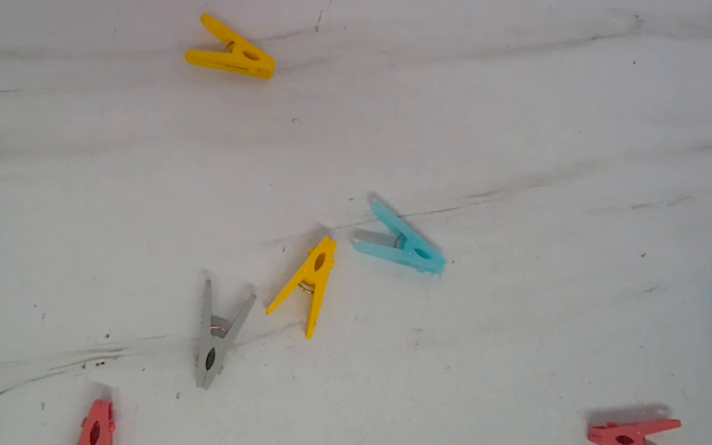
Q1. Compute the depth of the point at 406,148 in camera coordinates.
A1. 354 mm

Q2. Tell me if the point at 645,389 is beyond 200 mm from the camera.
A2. yes

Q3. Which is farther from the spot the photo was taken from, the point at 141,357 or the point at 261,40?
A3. the point at 261,40

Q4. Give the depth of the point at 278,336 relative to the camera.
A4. 305 mm

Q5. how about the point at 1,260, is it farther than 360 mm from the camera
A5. no

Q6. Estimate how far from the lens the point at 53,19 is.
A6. 305 mm

